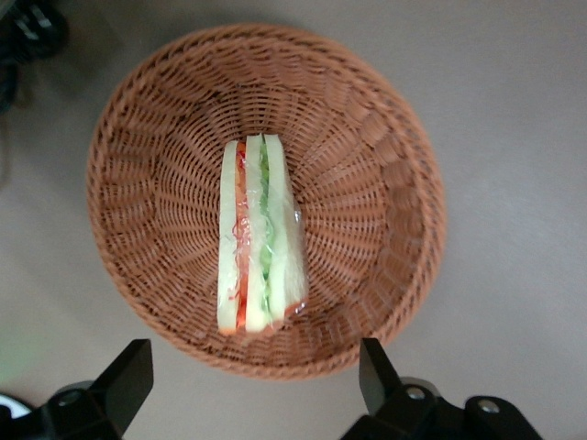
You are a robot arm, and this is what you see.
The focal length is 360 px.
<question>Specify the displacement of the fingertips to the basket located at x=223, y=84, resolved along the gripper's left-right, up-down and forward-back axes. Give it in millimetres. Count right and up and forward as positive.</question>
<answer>[-46, 143, 152]</answer>
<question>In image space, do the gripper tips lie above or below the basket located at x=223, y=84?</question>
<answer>below</answer>
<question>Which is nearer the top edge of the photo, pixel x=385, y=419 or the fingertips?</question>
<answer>the fingertips</answer>
